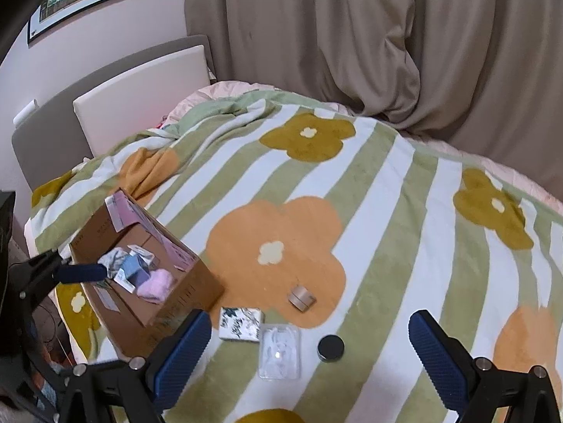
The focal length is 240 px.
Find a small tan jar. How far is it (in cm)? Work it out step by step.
Pixel: (302, 298)
Opposite edges: (291, 291), (311, 306)
Size in pixels = sqrt((311 - 291)^2 + (306 - 291)^2) = 25 px
Real size ≈ 3.6 cm
Depth = focal length * real size / size in pixels = 240 * 3.6 / 25 = 34.6 cm
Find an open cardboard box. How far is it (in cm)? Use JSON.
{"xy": [191, 286], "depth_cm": 28.3}
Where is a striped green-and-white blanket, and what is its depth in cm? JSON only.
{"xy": [385, 212], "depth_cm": 45.8}
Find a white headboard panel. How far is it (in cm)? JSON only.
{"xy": [140, 96], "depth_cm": 66.9}
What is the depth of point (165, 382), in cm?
6.3
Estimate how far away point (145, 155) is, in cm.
52.1
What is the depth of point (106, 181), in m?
0.451
